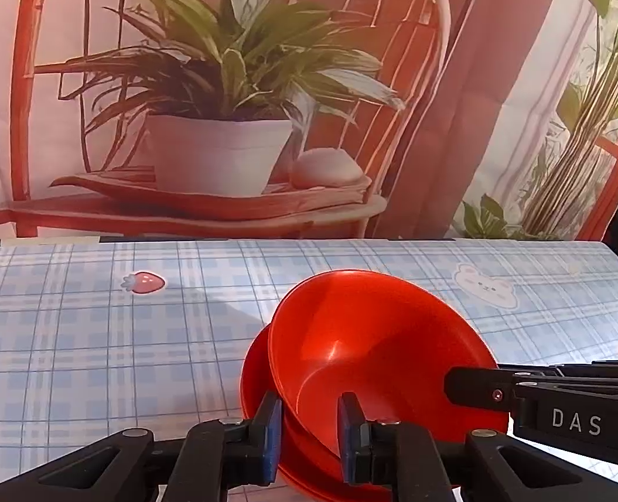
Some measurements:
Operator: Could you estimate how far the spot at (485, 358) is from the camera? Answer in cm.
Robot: 19.9 centimetres
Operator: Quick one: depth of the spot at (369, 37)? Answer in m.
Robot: 0.383 metres
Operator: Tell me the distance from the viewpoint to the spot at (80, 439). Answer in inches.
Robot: 7.7 inches
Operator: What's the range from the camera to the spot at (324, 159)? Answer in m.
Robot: 0.467 metres
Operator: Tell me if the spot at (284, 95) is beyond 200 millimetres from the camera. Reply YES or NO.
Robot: YES
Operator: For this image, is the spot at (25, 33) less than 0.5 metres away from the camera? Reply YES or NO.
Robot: YES
